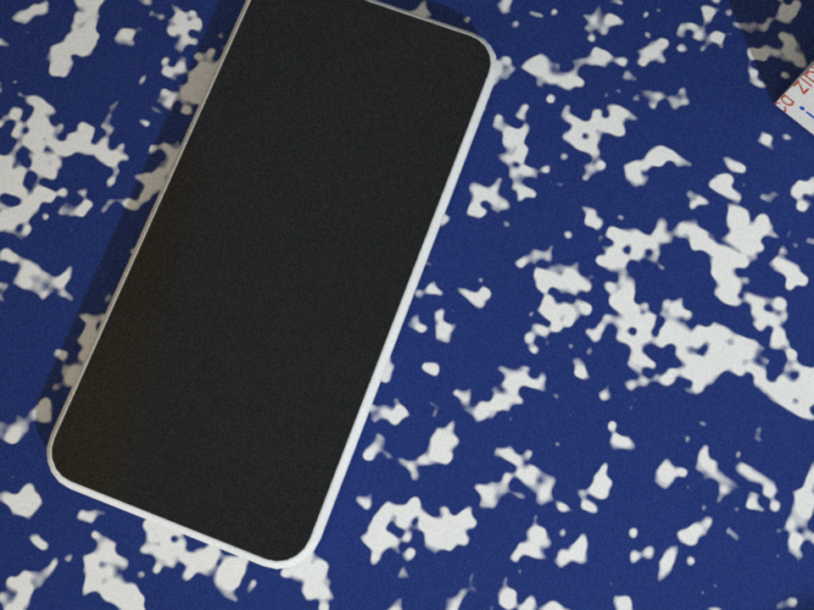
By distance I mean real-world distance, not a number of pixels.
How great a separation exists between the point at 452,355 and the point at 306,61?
93 millimetres

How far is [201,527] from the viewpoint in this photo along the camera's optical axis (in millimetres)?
203

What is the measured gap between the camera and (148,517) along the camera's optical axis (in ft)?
0.672

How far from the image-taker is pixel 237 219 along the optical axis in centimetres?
21.8

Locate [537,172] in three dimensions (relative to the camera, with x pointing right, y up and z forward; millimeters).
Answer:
(37, 38, 228)

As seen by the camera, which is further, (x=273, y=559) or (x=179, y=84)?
(x=179, y=84)

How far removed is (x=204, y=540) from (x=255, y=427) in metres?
0.031

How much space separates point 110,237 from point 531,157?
12.2 cm

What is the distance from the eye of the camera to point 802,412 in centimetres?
21.4

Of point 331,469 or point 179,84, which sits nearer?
point 331,469

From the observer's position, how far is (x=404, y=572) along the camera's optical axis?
0.208 metres

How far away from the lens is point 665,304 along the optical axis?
0.220 m

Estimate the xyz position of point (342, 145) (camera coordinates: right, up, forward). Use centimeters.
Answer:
(-1.8, 4.4, 22.2)

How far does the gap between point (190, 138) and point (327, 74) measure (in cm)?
4.2

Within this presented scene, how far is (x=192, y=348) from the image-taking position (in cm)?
21.2

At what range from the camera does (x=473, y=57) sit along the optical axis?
0.741ft
